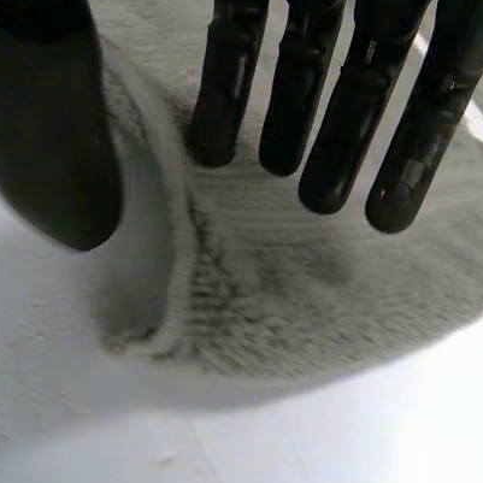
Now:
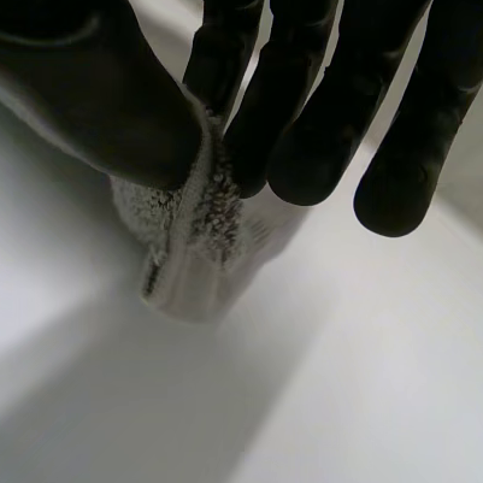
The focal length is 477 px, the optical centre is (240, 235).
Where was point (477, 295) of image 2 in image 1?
out of view
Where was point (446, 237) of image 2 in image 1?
out of view
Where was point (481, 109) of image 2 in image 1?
out of view
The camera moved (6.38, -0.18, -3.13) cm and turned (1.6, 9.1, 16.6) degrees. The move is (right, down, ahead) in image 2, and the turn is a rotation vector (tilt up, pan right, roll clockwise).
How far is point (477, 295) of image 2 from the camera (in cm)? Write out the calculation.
In image 1: out of view, so can't triangulate
Depth ≈ 44.0 cm
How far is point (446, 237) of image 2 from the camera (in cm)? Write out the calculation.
In image 1: out of view, so can't triangulate
Depth ≈ 49.8 cm
